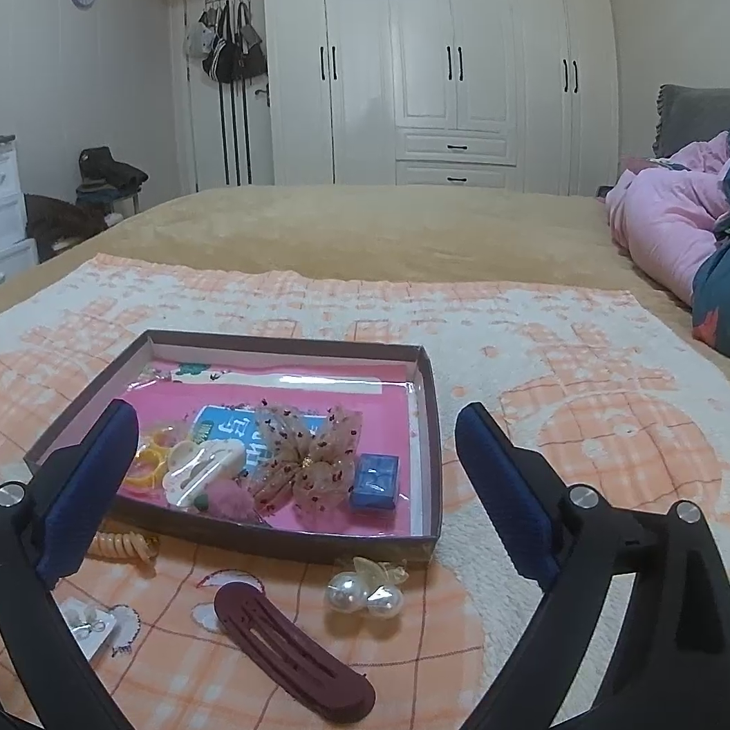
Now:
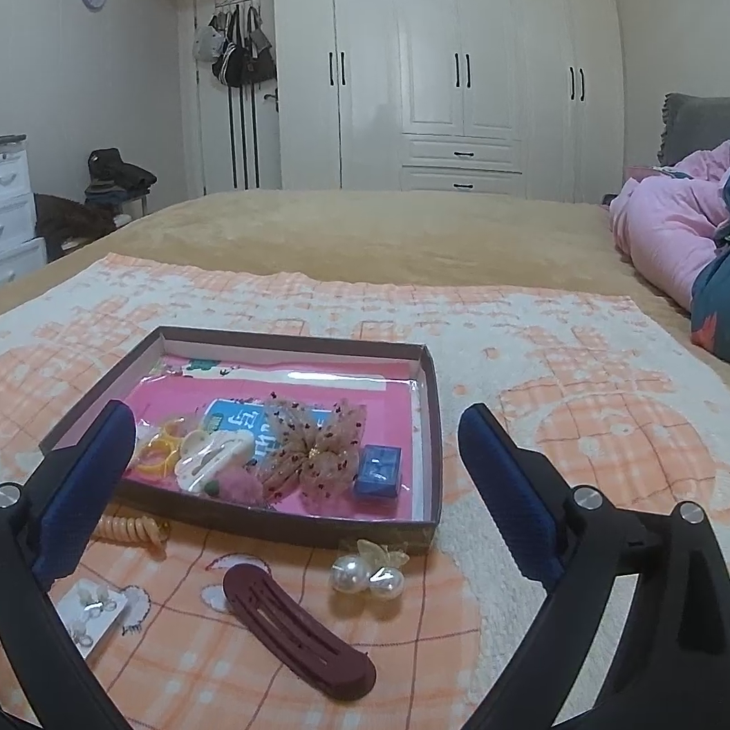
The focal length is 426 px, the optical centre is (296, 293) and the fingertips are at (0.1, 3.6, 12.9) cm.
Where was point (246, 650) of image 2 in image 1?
[239, 672]
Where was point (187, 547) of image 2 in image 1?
[177, 563]
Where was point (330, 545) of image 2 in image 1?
[325, 561]
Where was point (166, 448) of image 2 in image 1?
[154, 459]
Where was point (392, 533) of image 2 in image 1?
[390, 549]
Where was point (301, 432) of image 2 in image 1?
[293, 441]
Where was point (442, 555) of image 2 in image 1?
[442, 569]
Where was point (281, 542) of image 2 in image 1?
[274, 557]
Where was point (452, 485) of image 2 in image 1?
[452, 493]
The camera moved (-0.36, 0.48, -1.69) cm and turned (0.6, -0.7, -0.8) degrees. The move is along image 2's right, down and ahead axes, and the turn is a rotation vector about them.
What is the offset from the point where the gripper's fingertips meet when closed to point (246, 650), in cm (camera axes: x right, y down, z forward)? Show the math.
Match in image 1: (239, 672)
Lens distortion: too large to triangulate
Depth by eye ~ 17.0 cm
Right of the camera ~ -2.7 cm
Down from the camera ~ 19.6 cm
Offset = (right, down, depth) - fingertips = (-2.7, 19.6, 17.0) - (0.1, 3.6, 12.9) = (-2.8, 16.0, 4.1) cm
Between the fingers? no
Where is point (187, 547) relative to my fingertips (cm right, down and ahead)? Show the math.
Match in image 1: (177, 563)
Lens distortion: too large to triangulate
Depth by eye ~ 24.5 cm
Right of the camera ~ -7.4 cm
Down from the camera ~ 17.3 cm
Offset = (right, down, depth) - fingertips = (-7.4, 17.3, 24.5) - (0.1, 3.6, 12.9) = (-7.5, 13.7, 11.6) cm
Between the fingers? no
